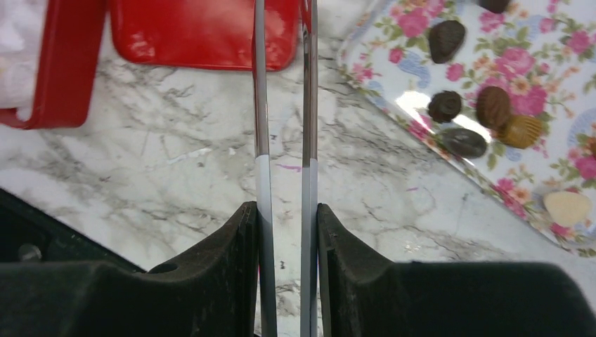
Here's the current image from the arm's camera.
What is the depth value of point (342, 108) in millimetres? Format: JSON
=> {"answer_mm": 291}
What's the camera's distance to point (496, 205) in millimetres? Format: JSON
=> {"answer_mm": 287}
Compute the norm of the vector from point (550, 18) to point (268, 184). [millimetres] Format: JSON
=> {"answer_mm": 288}
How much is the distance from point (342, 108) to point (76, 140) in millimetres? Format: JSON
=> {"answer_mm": 293}
